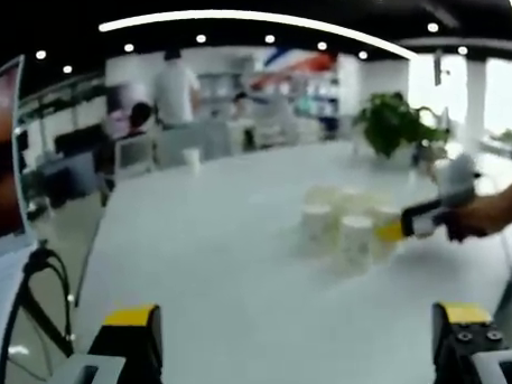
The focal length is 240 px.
Query: Someone ordered these by distance from the lens, farthest first: the potted plant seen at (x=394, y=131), then the white paper cup seen at (x=354, y=227). Is that wrong or correct?
[A] wrong [B] correct
Result: [B]
Query: After rotating the image 180 degrees, does the small white cup seen at (x=191, y=155) appear to the left of the potted plant?
[A] yes [B] no
Result: [B]
Query: In a NumPy image array indexed as img[row, col] with row 0 at the top, is the row index of the potted plant larger than that of the white paper cup seen at (x=354, y=227)?
[A] no [B] yes
Result: [A]
Query: If you crop this photo a little at a time from the top edge, which of the white paper cup seen at (x=354, y=227) or the potted plant gets cut off first?
[A] the white paper cup [B] the potted plant
Result: [B]
Query: Which side of the small white cup seen at (x=191, y=155) needs a block so the potted plant can't slide sideways into it, left or right, from the camera's view?
[A] left [B] right
Result: [B]
